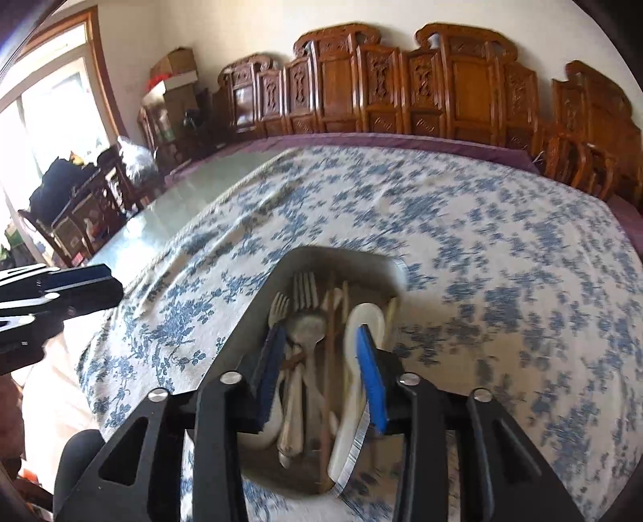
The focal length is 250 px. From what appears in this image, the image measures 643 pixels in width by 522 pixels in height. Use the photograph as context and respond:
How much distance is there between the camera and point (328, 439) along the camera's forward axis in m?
0.157

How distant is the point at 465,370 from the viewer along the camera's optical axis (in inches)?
7.08

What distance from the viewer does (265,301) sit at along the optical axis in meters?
0.227

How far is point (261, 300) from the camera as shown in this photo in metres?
0.222

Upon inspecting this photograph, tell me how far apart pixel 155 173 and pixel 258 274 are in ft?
5.499

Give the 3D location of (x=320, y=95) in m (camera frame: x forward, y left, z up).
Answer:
(1.141, -0.002, 0.991)

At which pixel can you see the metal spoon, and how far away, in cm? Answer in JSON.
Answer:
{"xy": [307, 327], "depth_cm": 23.8}

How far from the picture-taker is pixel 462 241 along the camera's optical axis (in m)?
0.294

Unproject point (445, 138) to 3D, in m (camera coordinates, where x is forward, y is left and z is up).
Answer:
(0.962, -0.609, 0.644)

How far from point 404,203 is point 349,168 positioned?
197mm

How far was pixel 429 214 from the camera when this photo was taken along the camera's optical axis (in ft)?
1.137

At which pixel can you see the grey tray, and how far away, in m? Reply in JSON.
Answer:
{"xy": [257, 317], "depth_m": 0.218}

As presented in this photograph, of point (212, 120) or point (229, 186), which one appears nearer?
point (229, 186)

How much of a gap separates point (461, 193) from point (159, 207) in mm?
791

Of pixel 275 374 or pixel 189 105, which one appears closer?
pixel 275 374

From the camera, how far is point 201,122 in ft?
4.713

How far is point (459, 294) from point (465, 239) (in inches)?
4.01

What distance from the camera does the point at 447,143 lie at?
0.891m

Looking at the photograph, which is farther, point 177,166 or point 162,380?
point 177,166
